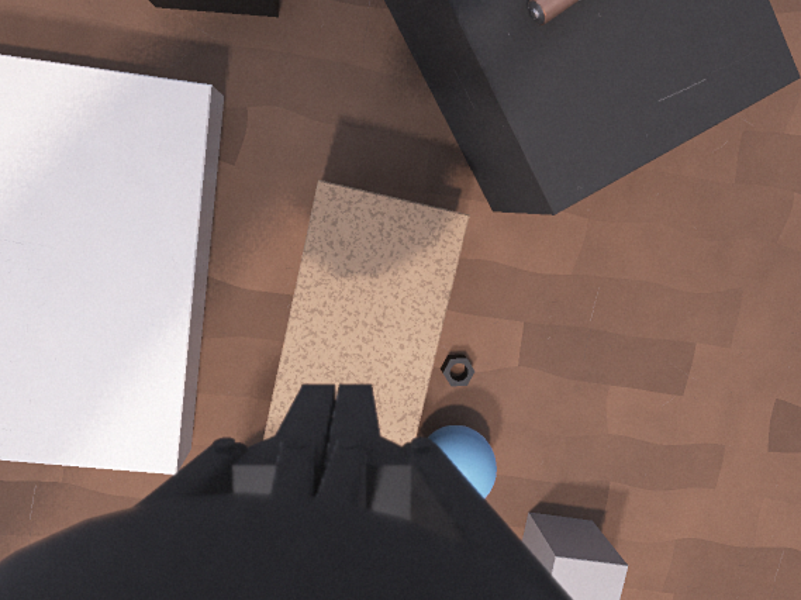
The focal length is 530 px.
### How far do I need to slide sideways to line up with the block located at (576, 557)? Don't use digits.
right: five inches

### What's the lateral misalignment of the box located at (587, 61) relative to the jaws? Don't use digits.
right: four inches

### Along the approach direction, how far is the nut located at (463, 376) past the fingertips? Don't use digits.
six inches

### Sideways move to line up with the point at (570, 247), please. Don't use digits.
right: five inches

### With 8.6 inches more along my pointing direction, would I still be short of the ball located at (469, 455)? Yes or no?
no

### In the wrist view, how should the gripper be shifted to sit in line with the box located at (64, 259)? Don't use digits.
left: five inches / up: one inch

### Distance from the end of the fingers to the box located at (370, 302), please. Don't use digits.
four inches

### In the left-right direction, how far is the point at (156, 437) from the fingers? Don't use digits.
left: four inches

